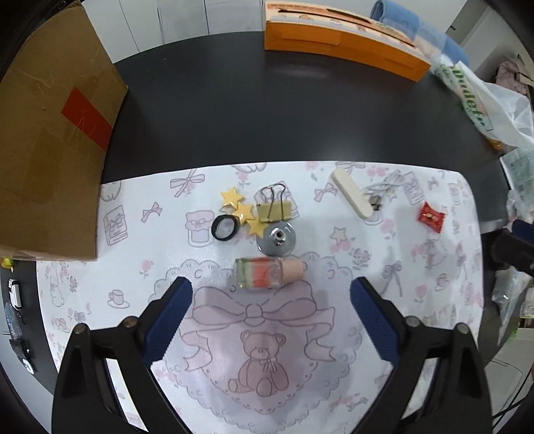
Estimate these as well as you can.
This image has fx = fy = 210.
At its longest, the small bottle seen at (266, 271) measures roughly 6.2cm.
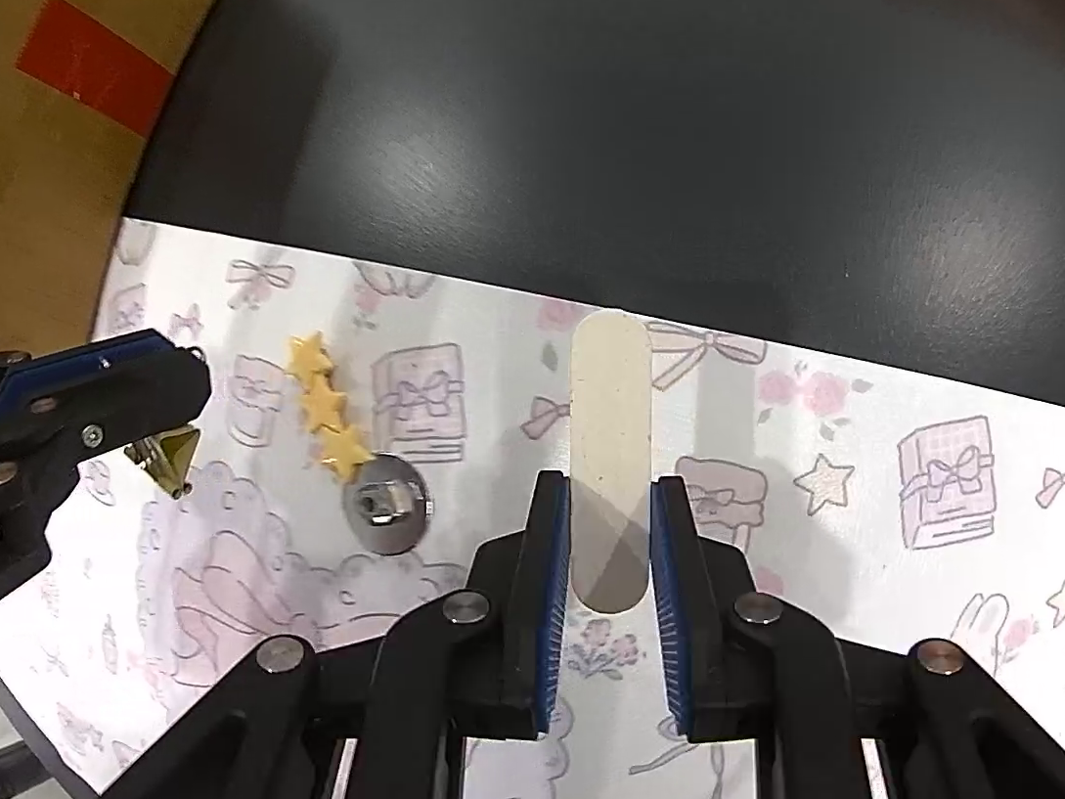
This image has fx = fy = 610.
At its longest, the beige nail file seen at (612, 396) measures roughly 6.4cm.
